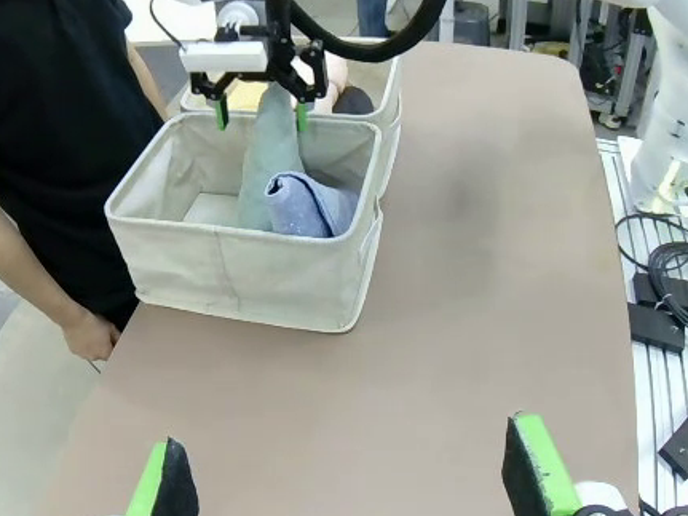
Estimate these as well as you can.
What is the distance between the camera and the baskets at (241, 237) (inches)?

approx. 22.1 inches

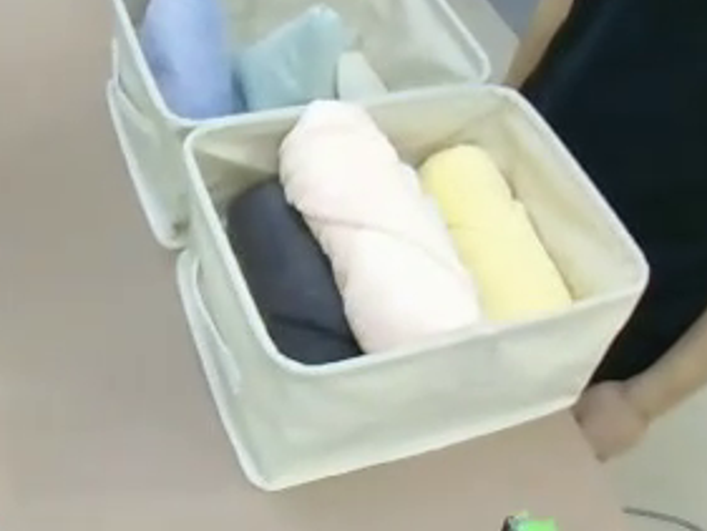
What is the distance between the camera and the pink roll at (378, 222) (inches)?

approx. 24.1 inches

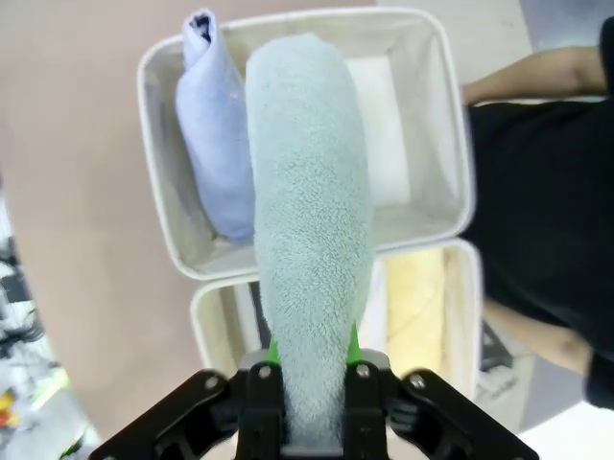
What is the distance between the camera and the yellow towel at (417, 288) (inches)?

approx. 15.1 inches

